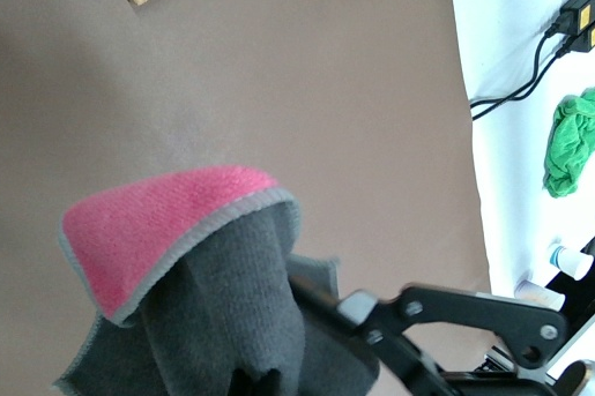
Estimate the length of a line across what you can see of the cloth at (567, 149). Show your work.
Physical size: about 20.9 cm
Opposite edges: (550, 194), (592, 88)
Size in pixels = sqrt((592 - 550)^2 + (194 - 88)^2) = 114 px
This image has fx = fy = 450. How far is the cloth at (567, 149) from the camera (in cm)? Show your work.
Depth = focal length * physical size / size in pixels = 450 * 20.9 / 114 = 82.5 cm
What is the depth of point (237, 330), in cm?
15.3
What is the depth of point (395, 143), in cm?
60.9
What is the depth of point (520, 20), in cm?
64.3
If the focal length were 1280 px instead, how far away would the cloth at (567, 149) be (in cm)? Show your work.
Depth = focal length * physical size / size in pixels = 1280 * 20.9 / 114 = 234.7 cm
